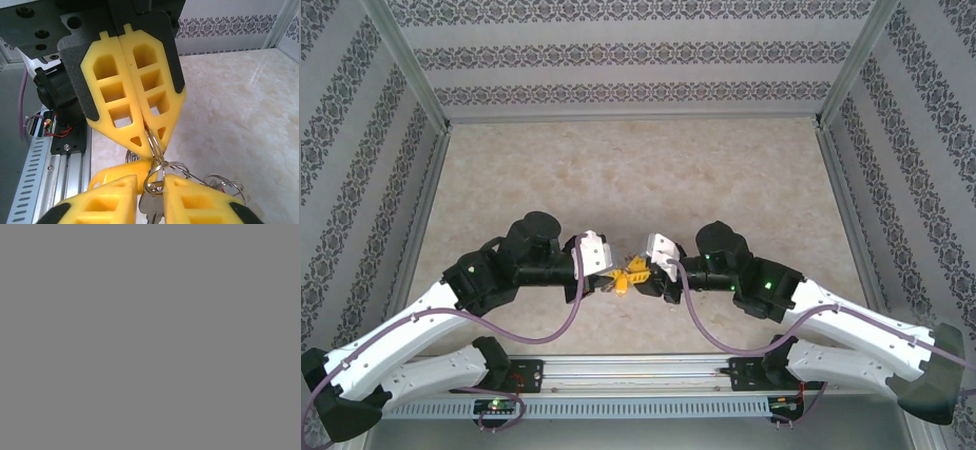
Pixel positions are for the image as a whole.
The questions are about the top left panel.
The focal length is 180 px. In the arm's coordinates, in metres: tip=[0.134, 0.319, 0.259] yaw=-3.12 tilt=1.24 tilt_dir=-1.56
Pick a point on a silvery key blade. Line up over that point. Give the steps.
Silvery key blade: pixel (148, 211)
Spot straight below the gripper: (150, 183)
Error right in the image ≈ -0.001 m
Error up in the image ≈ -0.007 m
Image right, in the arm's axes = (cos(yaw), sin(yaw)) = (cos(-3.12), sin(-3.12)) = (-1.000, -0.022)
Image up, in the arm's axes = (-sin(yaw), cos(yaw)) = (0.022, -1.000)
Move = error right × image right + error up × image up = -0.001 × (-1.000, -0.022) + (-0.007) × (0.022, -1.000) = (0.001, 0.007) m
New position = tip + move = (0.134, 0.319) + (0.001, 0.007) = (0.135, 0.326) m
Length of the move = √(0.001² + 0.007²) = 0.007 m
Already lined up (within 0.02 m)? 0.007 < 0.02, so yes
